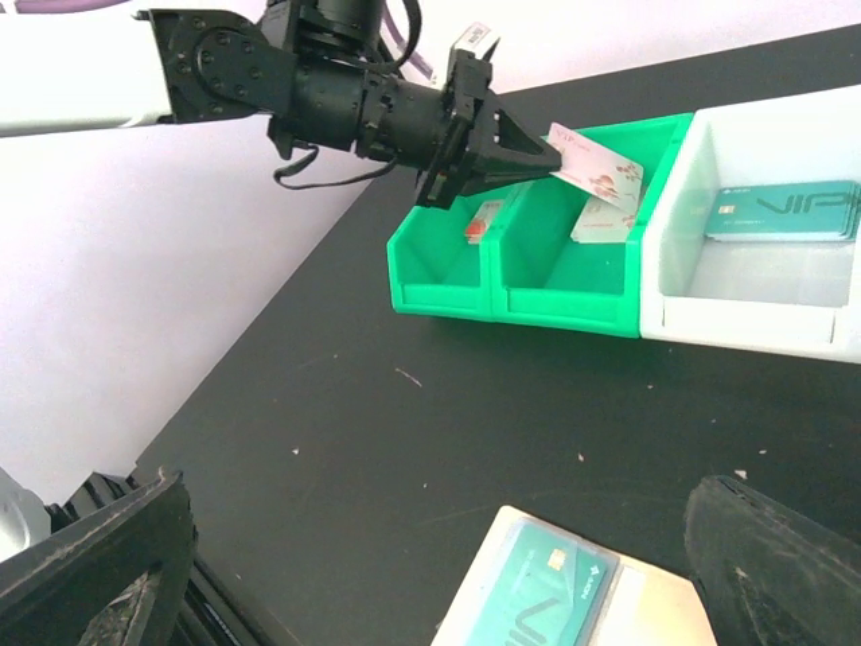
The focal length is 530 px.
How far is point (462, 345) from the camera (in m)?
0.481
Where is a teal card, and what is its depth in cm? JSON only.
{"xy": [548, 591], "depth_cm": 29.6}
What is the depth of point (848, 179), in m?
0.377
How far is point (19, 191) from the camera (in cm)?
57.4
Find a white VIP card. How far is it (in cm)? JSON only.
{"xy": [608, 175], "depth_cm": 41.4}
